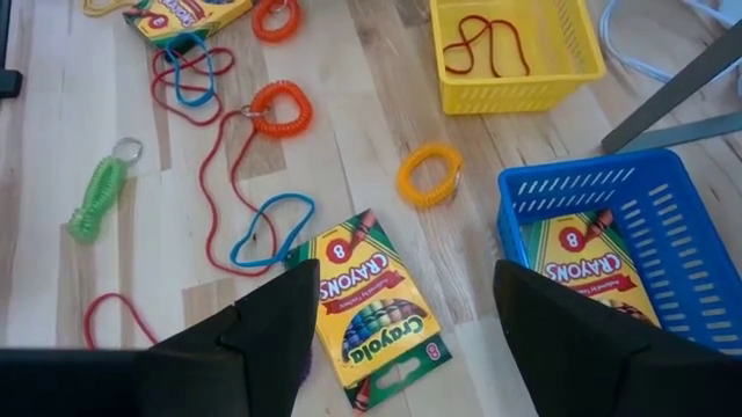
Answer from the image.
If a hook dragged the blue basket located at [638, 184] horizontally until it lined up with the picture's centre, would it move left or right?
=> Left
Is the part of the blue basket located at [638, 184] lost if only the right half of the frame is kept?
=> No
